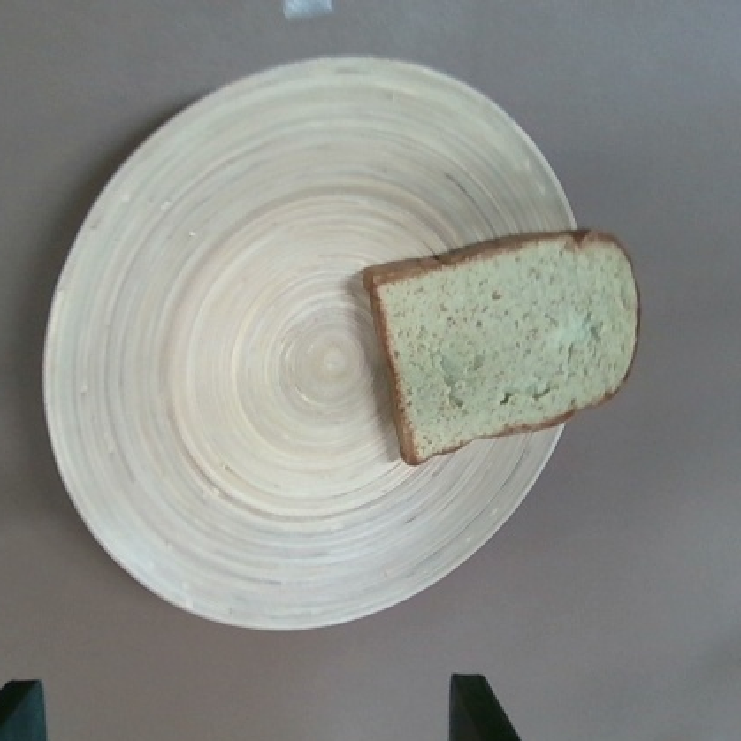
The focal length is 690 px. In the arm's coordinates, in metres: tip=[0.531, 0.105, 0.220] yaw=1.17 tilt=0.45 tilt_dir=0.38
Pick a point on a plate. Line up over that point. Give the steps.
Plate: at (220, 405)
Spot straight below the gripper: (138, 407)
Error right in the image ≈ 0.044 m
Error up in the image ≈ -0.010 m
Image right, in the arm's axes = (cos(yaw), sin(yaw)) = (cos(1.17), sin(1.17)) = (0.390, 0.921)
Image up, in the arm's axes = (-sin(yaw), cos(yaw)) = (-0.921, 0.390)
Move = error right × image right + error up × image up = 0.044 × (0.390, 0.921) + (-0.010) × (-0.921, 0.390) = (0.026, 0.037) m
Goal = tip + move = (0.531, 0.105) + (0.026, 0.037) = (0.557, 0.142) m
Distance to move = √(0.026² + 0.037²) = 0.045 m
Lined up before the move (within 0.02 m)? 0.045 ≥ 0.02, so no
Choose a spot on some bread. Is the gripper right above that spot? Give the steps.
Bread: at (506, 335)
Spot straight below the gripper: (138, 407)
Error right in the image ≈ 0.199 m
Error up in the image ≈ 0.020 m
Image right, in the arm's axes = (cos(yaw), sin(yaw)) = (cos(1.17), sin(1.17)) = (0.390, 0.921)
Image up, in the arm's axes = (-sin(yaw), cos(yaw)) = (-0.921, 0.390)
Move = error right × image right + error up × image up = 0.199 × (0.390, 0.921) + 0.020 × (-0.921, 0.390) = (0.059, 0.191) m
Goal = tip + move = (0.531, 0.105) + (0.059, 0.191) = (0.590, 0.296) m
Distance to move = √(0.059² + 0.191²) = 0.200 m
Lined up (within 0.02 m)? 0.200 ≥ 0.02, so no
